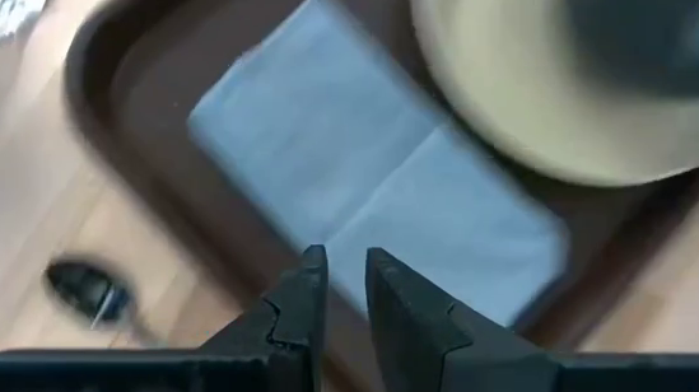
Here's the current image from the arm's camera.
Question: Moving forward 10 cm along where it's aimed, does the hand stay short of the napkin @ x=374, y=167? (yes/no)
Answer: Yes.

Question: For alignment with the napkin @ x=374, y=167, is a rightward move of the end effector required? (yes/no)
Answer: Yes.

